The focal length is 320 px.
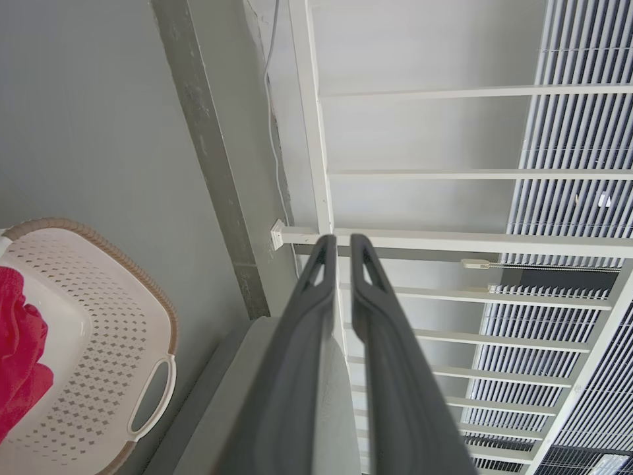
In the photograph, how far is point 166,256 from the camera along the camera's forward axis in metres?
0.653

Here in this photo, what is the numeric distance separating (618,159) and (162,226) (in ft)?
3.267

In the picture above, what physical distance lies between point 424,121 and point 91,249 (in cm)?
89.3

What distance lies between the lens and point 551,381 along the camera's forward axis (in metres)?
0.944

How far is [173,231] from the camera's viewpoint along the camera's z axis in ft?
2.206

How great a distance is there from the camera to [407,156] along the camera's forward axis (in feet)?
3.324

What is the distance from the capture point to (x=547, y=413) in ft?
3.206

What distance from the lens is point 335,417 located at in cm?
67.3

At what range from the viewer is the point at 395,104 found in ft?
3.066

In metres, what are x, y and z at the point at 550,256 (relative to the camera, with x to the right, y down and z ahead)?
(0.678, 0.057, 0.898)

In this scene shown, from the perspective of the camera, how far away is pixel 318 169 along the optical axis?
824 mm

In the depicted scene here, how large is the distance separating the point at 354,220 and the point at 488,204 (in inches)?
17.50

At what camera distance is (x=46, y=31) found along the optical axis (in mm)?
409

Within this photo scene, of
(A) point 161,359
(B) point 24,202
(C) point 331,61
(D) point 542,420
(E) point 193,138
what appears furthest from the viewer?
(D) point 542,420

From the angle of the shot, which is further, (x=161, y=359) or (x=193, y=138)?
(x=193, y=138)

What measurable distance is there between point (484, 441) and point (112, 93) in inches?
62.11

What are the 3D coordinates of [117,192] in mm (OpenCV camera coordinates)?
(-327, -75, 534)

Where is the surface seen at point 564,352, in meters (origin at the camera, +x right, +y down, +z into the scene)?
(0.790, 0.369, 0.986)

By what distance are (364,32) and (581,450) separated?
1827mm

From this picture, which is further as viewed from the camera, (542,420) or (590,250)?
(542,420)

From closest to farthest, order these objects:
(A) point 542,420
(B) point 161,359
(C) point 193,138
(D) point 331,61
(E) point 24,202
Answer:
(E) point 24,202 < (B) point 161,359 < (C) point 193,138 < (D) point 331,61 < (A) point 542,420

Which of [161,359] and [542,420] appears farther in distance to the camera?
[542,420]
